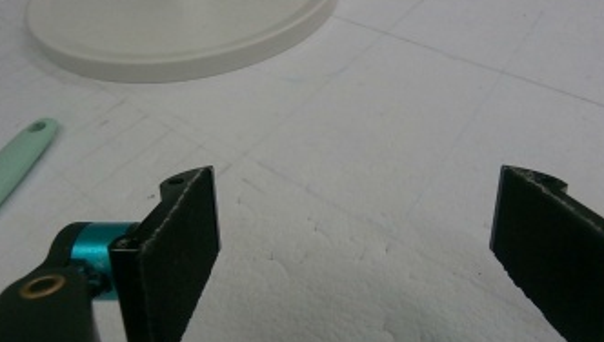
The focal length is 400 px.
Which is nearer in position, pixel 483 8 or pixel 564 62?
pixel 564 62

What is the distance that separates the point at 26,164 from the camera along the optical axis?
0.177 m

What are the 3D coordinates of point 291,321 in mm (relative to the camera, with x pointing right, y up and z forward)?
(-3, -49, 128)

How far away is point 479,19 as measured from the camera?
0.813 ft

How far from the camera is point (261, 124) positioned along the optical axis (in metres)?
0.192

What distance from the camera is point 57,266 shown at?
73 mm

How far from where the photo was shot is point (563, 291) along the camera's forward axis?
7.5 centimetres

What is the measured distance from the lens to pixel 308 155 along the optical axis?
0.176 metres

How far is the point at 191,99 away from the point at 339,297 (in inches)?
5.13

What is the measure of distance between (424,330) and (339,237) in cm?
4.3

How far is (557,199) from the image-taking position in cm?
7.7

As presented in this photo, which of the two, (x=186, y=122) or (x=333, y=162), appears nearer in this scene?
(x=333, y=162)

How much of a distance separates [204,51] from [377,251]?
143mm

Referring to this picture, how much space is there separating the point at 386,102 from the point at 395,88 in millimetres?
13

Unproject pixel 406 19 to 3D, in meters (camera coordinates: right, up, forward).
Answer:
(0.067, 0.097, 0.251)

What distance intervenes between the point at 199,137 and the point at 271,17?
0.315ft

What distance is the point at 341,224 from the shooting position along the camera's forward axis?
0.151 meters

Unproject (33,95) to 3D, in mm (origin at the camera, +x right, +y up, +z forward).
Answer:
(-144, 41, 216)

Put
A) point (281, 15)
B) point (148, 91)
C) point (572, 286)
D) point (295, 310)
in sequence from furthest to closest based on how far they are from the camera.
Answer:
1. point (281, 15)
2. point (148, 91)
3. point (295, 310)
4. point (572, 286)

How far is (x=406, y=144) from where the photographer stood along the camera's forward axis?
17.7 cm

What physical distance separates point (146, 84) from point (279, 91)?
0.074 meters

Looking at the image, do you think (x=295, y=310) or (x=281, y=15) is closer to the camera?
(x=295, y=310)

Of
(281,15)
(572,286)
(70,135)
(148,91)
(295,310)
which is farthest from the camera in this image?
(281,15)
